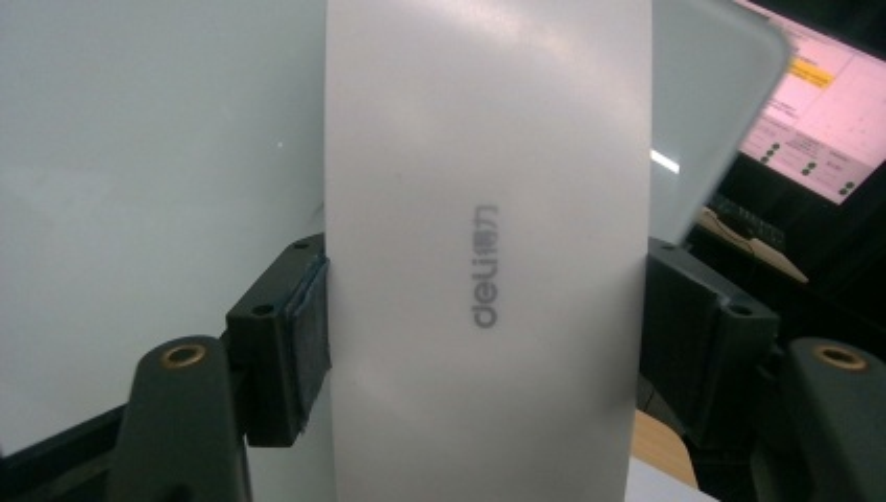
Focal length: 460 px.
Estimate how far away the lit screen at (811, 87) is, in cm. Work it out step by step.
Actual size: about 46.0 cm
Opposite edges: (811, 30), (811, 189)
Size in pixels = 189 - 30 = 159 px
Distance = focal length * actual size / size in pixels = 460 * 46.0 / 159 = 133.1 cm
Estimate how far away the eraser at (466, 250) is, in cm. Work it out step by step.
Actual size: about 6.1 cm
Opposite edges: (329, 250), (644, 250)
Size in pixels = 644 - 329 = 315 px
Distance = focal length * actual size / size in pixels = 460 * 6.1 / 315 = 8.9 cm
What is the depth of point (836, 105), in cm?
131.2
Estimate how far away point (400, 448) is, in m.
0.09
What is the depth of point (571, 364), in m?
0.09
